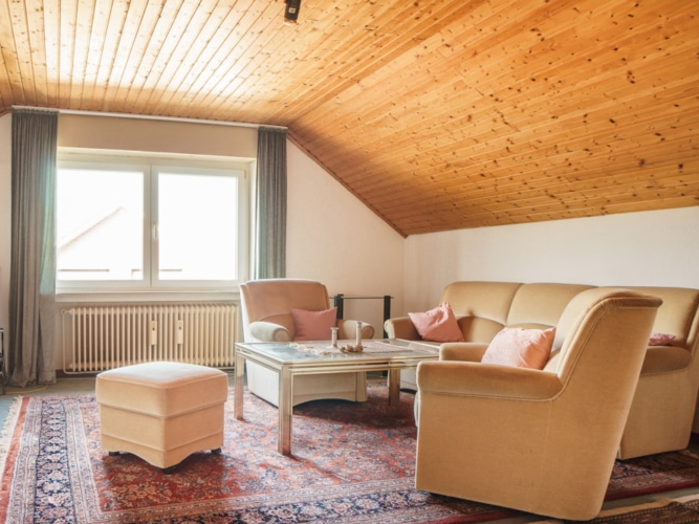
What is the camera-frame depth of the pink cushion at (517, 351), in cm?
282.0
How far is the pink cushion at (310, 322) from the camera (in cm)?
469.1
